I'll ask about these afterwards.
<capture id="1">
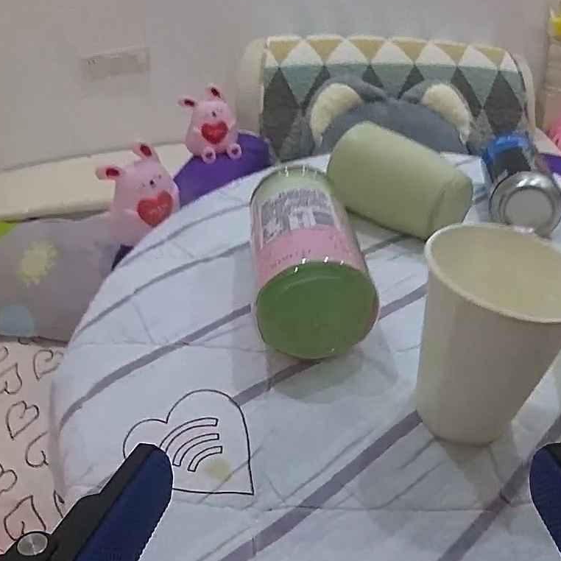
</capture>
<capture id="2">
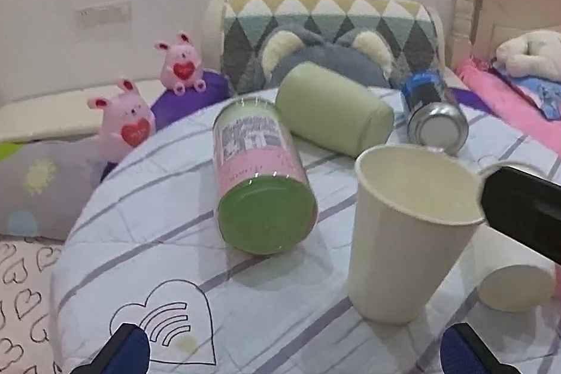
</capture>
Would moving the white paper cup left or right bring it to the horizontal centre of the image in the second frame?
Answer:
Left
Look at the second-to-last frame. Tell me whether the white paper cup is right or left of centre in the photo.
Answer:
Right
